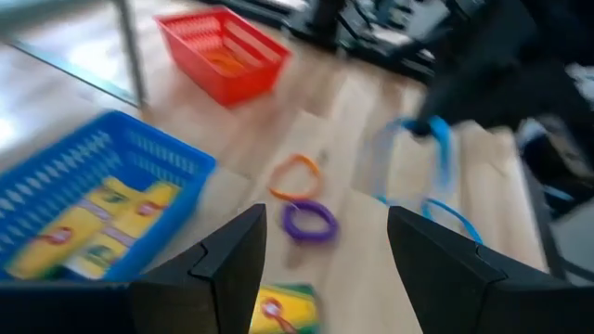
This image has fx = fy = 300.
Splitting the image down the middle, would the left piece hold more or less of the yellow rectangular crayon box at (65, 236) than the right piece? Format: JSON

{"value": "more"}

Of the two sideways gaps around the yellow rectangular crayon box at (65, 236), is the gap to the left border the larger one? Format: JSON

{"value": "no"}

